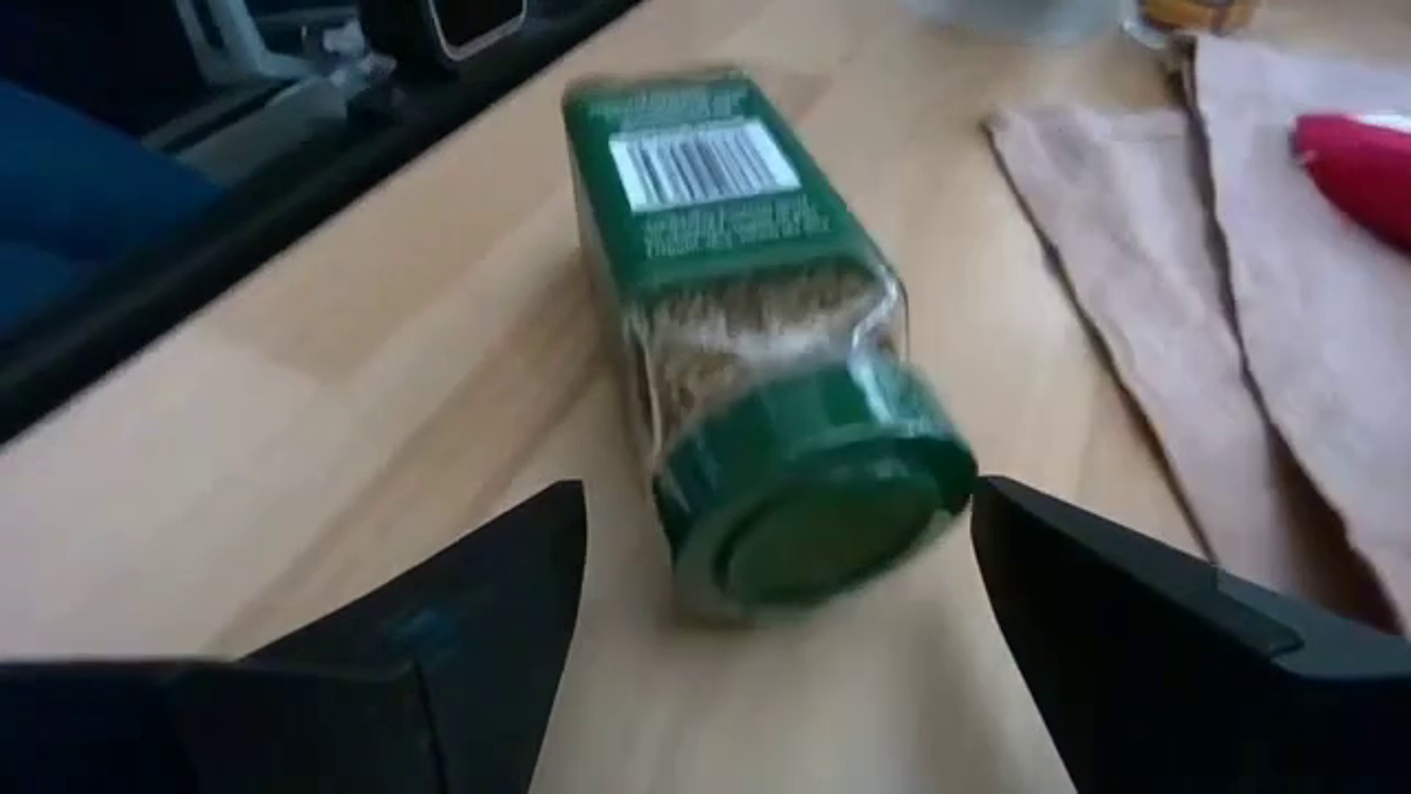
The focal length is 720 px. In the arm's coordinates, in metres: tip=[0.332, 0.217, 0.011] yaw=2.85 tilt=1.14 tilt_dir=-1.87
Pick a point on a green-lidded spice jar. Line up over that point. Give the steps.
Green-lidded spice jar: pixel (801, 444)
Spot straight below the gripper: (773, 519)
Offset right in the image ~ 0.000 m
Offset up in the image ~ -0.008 m (as if seen from straight overhead; perspective puts the point's pixel above the landing spot)
Image right, in the arm's axes = (cos(yaw), sin(yaw)) = (cos(2.85), sin(2.85)) = (-0.958, 0.287)
Image up, in the arm's axes = (-sin(yaw), cos(yaw)) = (-0.287, -0.958)
Move = offset right * image right + offset up * image up = 0.000 * (-0.958, 0.287) + (-0.008) * (-0.287, -0.958) = (0.002, 0.008) m
New position = tip + move = (0.332, 0.217) + (0.002, 0.008) = (0.334, 0.225) m
Distance to move = sqrt(0.002**2 + 0.008**2) = 0.008 m
Lined up before the move (within 0.02 m)? 0.008 < 0.02, so yes
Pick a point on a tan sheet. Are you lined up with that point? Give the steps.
Tan sheet: pixel (1105, 168)
Spot straight below the gripper: (773, 519)
Offset right in the image ~ 0.103 m
Offset up in the image ~ 0.123 m
Image right, in the arm's axes = (cos(yaw), sin(yaw)) = (cos(2.85), sin(2.85)) = (-0.958, 0.287)
Image up, in the arm's axes = (-sin(yaw), cos(yaw)) = (-0.287, -0.958)
Move = offset right * image right + offset up * image up = 0.103 * (-0.958, 0.287) + 0.123 * (-0.287, -0.958) = (-0.134, -0.088) m
New position = tip + move = (0.332, 0.217) + (-0.134, -0.088) = (0.198, 0.129) m
Distance to move = sqrt((-0.134)**2 + (-0.088)**2) = 0.160 m
Lined up (within 0.02 m)? 0.160 >= 0.02, so no
